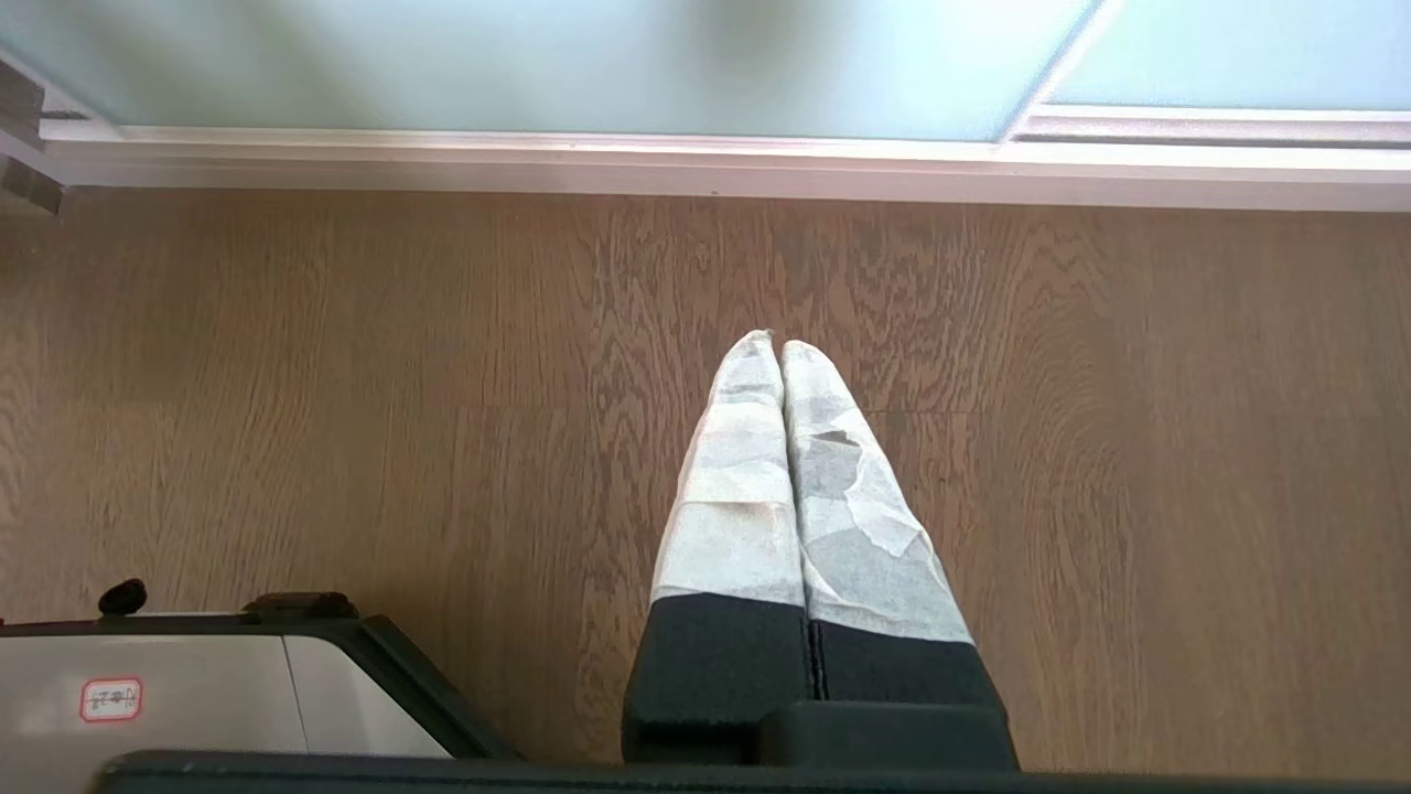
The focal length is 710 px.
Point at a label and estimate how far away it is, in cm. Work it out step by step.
Pixel: (110, 704)
Opposite edges: (81, 701), (141, 698)
Size in the image = sqrt((141 - 81)^2 + (701 - 698)^2) = 60 px
Real size ≈ 3.2 cm
Depth = focal length * real size / size in the image = 710 * 3.2 / 60 = 37.9 cm
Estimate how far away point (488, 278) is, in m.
0.712
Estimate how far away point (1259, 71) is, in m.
0.558
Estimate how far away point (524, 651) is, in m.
0.644
